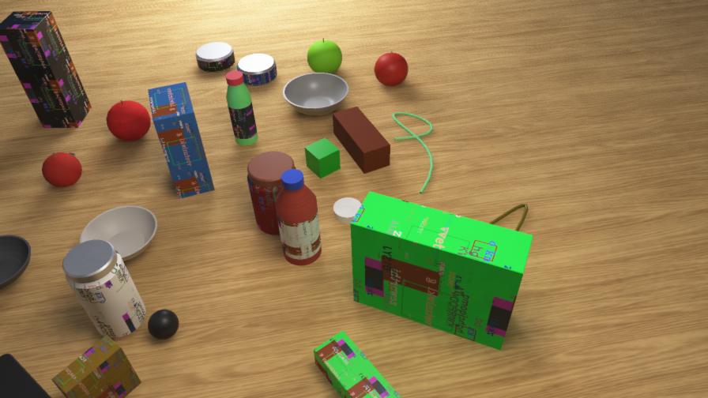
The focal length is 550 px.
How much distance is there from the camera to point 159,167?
3.312 feet

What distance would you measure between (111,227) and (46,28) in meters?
0.407

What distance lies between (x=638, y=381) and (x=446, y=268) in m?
0.284

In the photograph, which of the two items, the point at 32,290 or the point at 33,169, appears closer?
the point at 32,290

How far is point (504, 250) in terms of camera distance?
634 millimetres

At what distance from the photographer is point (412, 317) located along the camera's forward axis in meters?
0.751

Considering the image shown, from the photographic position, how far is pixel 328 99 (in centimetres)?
114.7

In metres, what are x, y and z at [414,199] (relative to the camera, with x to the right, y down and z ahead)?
(0.102, 0.001, 0.931)

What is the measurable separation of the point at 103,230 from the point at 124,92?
1.427 feet

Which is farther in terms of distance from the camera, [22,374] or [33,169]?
[33,169]

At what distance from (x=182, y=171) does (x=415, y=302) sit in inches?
17.60

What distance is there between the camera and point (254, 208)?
33.61 inches

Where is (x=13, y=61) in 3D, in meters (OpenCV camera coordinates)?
(-0.621, -0.250, 1.005)

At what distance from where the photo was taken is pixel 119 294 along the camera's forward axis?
2.295 feet

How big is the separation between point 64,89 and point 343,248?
64.0cm

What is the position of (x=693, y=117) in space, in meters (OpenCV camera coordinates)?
(0.663, -0.160, 1.078)

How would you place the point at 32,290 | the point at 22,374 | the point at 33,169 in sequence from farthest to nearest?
the point at 33,169 → the point at 32,290 → the point at 22,374

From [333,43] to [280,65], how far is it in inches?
5.67

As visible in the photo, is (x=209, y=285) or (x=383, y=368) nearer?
(x=383, y=368)

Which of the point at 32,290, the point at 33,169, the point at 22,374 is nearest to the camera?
the point at 22,374

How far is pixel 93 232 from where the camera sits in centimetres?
86.4

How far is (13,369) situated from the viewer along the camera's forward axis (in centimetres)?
70.9

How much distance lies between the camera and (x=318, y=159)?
94.6 cm
